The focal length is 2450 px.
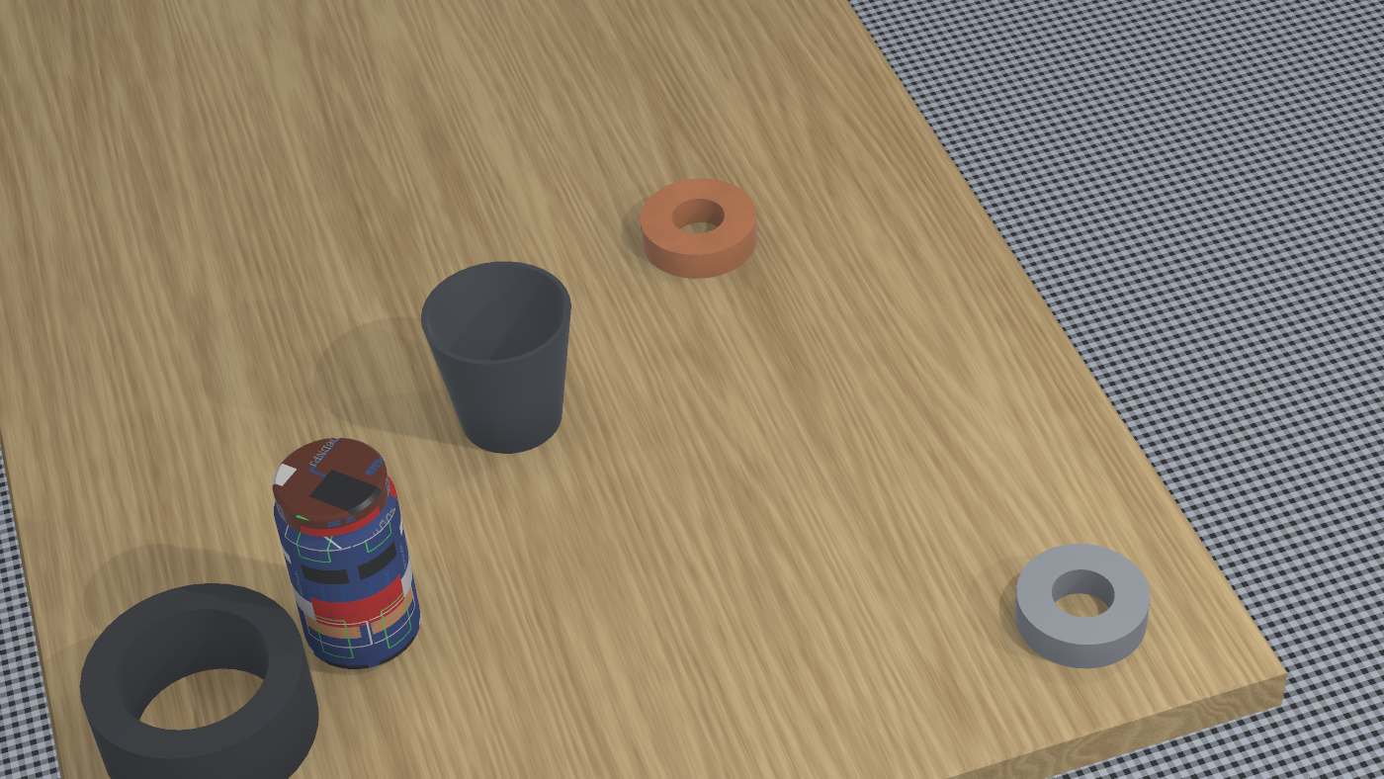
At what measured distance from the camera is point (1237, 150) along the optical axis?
289.6cm

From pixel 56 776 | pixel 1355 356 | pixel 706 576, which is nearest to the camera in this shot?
pixel 706 576

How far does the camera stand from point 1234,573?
7.990 ft

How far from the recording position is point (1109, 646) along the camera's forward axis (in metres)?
1.232

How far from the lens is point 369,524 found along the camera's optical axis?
1199 mm

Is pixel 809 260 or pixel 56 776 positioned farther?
pixel 56 776

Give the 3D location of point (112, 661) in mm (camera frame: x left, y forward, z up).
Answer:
(288, 1216, -135)

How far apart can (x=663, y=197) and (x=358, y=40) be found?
289 millimetres

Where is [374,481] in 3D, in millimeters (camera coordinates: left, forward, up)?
(155, 1197, -45)

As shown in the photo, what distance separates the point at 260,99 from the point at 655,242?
12.58 inches

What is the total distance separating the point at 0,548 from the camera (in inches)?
100.26

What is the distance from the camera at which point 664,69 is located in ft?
5.290

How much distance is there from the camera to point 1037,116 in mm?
2961

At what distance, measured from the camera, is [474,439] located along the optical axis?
1372mm

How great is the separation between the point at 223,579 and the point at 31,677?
3.907 ft

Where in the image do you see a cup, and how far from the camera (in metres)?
(500, 329), 1.386 metres

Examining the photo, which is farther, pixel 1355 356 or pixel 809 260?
pixel 1355 356

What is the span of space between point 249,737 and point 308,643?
9.5 centimetres
